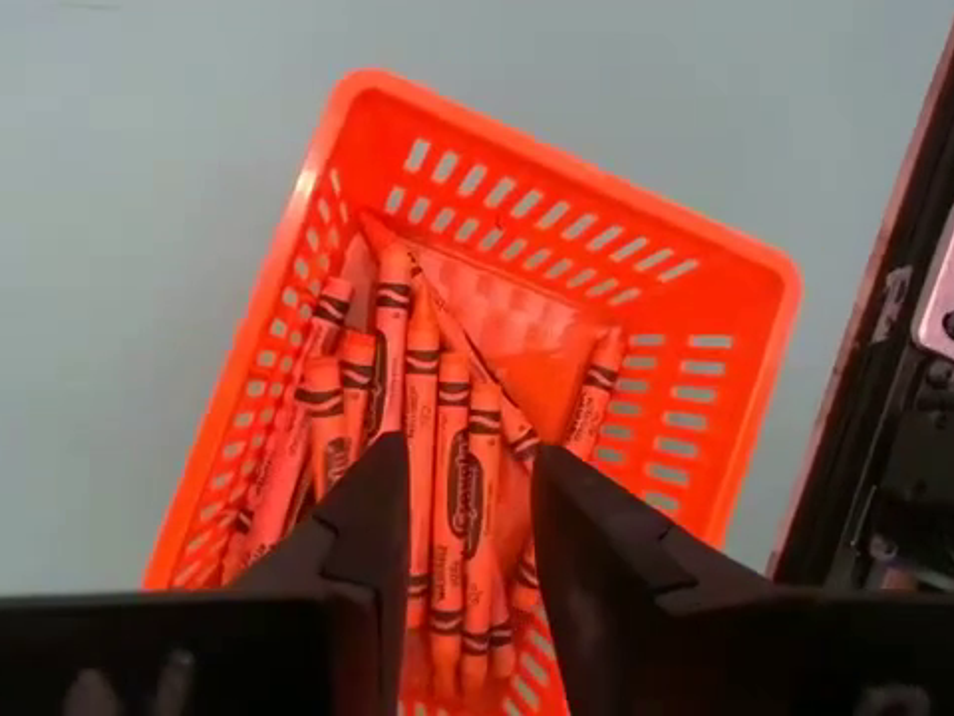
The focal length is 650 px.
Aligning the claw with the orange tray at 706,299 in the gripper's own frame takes 0.06 metres to the right and 0.01 metres up.
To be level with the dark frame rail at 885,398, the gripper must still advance 0.08 metres.
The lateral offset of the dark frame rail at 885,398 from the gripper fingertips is 0.13 metres to the right.
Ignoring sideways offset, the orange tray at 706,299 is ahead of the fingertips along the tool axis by 0.06 metres.
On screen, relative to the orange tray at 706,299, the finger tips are lower.
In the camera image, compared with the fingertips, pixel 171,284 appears higher.
